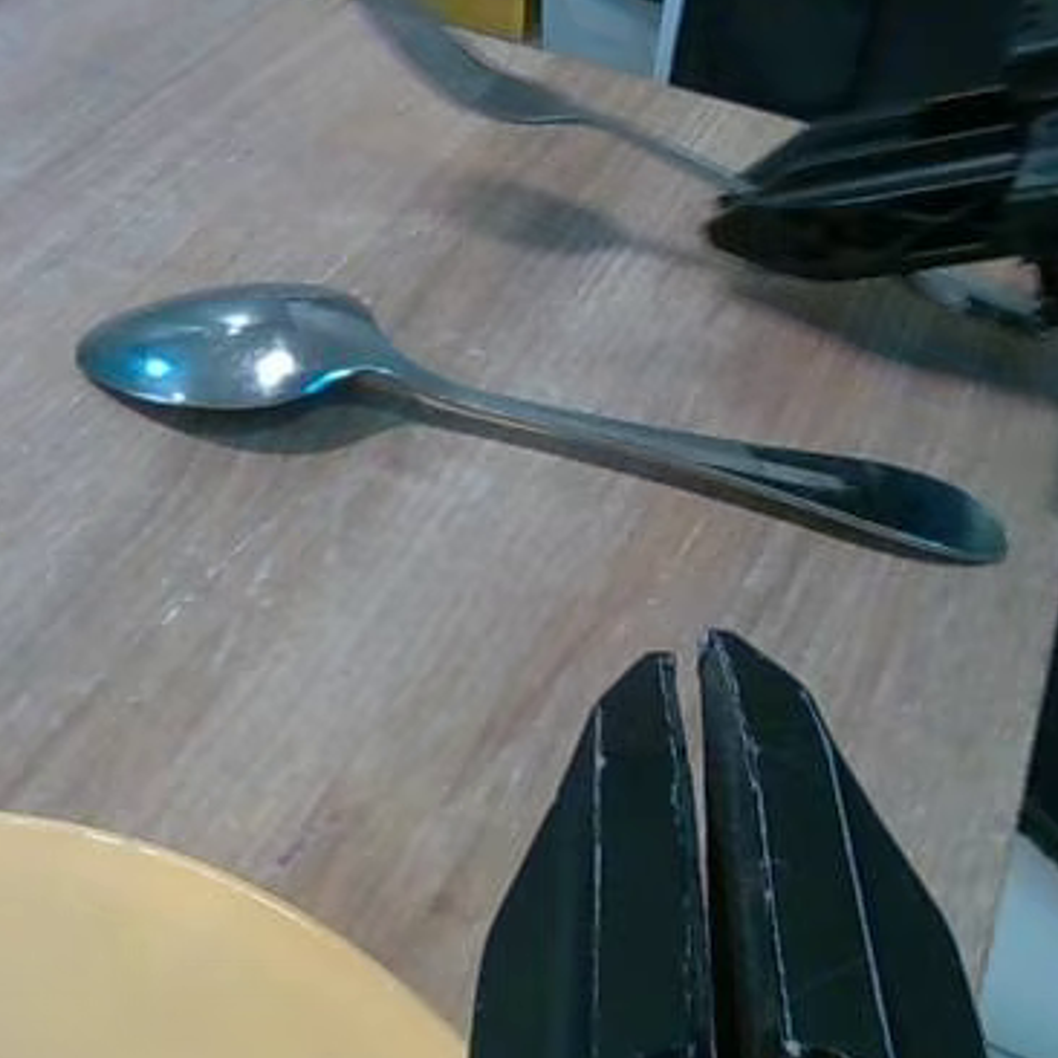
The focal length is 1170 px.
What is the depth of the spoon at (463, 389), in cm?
23.4
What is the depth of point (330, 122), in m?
0.307
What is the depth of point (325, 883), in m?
0.169
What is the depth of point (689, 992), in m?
0.068
